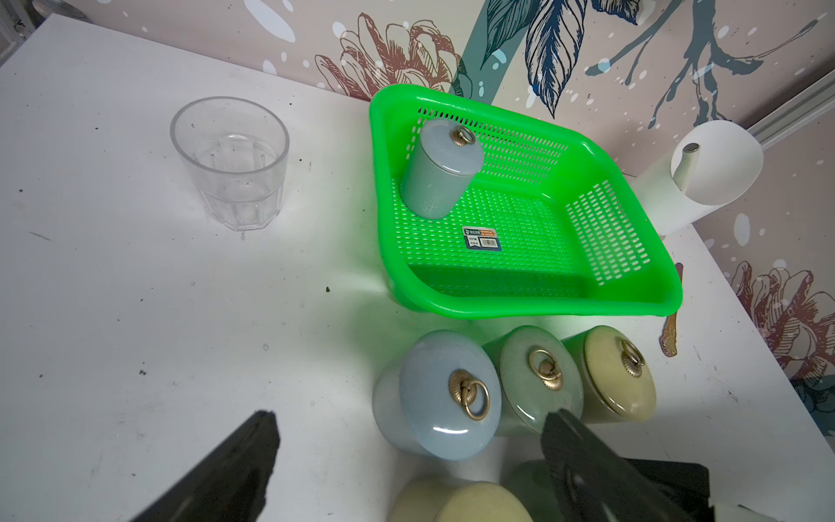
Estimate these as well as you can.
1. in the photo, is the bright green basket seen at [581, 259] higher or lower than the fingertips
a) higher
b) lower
a
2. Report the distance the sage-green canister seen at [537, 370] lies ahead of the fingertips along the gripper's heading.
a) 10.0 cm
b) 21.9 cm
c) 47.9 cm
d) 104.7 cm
a
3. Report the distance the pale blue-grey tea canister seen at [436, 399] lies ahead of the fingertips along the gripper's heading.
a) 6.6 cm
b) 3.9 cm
a
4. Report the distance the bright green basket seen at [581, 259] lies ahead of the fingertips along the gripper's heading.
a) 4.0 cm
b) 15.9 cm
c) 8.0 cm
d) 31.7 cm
d
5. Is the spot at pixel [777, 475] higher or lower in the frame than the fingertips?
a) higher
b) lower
b
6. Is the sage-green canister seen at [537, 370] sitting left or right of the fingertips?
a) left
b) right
b
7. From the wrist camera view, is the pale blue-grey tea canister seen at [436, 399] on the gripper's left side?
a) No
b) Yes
a
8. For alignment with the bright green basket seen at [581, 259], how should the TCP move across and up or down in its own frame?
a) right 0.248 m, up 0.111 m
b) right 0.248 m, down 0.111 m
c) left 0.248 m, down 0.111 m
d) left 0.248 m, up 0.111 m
b
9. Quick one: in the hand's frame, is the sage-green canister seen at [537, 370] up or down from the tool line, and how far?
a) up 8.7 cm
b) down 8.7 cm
b
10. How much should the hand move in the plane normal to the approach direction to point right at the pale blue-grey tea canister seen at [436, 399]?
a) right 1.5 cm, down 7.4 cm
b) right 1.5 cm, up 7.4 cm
a
